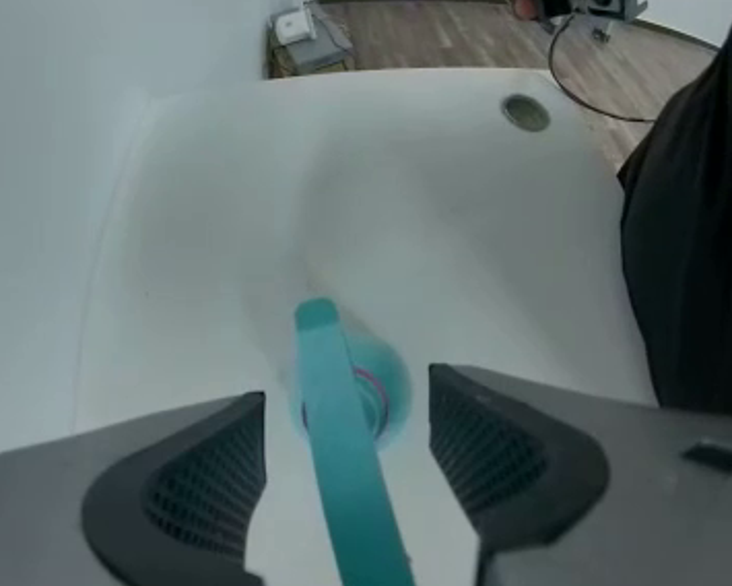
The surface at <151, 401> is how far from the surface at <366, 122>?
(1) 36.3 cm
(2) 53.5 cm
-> 1
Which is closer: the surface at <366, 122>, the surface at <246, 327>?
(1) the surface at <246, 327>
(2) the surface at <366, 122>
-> 1
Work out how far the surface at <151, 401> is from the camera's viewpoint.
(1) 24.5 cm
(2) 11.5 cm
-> 1
